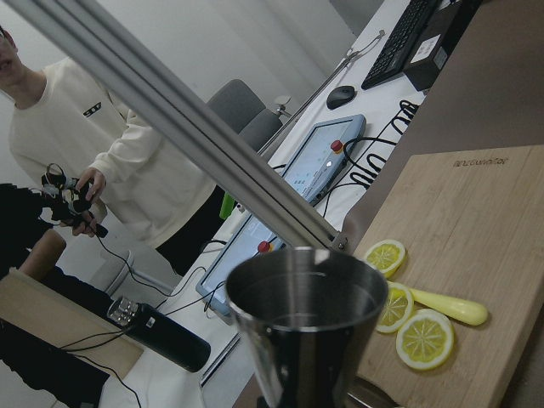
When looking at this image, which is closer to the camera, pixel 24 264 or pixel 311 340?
pixel 311 340

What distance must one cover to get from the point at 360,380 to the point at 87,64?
447 millimetres

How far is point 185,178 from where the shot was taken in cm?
140.1

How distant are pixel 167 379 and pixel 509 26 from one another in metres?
0.979

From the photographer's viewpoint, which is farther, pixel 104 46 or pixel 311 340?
pixel 104 46

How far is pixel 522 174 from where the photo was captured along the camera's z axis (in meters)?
0.440

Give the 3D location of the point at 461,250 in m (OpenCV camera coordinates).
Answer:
(0.207, 0.048, 0.432)

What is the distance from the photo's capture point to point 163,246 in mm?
1463

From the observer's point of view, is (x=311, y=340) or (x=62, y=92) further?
(x=62, y=92)

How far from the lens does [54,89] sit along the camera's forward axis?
1.205 m

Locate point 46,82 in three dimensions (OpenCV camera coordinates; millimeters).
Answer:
(-695, -382, 1210)

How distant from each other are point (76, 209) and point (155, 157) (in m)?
0.327

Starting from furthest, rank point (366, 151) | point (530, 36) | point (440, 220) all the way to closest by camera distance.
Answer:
point (366, 151), point (530, 36), point (440, 220)

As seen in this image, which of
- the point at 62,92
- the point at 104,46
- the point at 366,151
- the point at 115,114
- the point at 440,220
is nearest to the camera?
the point at 104,46

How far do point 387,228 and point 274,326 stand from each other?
1.391 feet

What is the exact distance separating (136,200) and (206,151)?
94.3 centimetres

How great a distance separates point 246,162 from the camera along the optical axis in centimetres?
50.9

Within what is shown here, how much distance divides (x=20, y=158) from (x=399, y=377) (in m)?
1.327

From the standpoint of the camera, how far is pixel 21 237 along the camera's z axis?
1130 millimetres

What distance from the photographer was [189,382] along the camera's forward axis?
2.742ft

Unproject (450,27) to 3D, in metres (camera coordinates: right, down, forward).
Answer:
(0.410, -0.413, 0.910)

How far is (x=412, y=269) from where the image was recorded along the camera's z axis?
18.19 inches

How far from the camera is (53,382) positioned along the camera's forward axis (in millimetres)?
1292
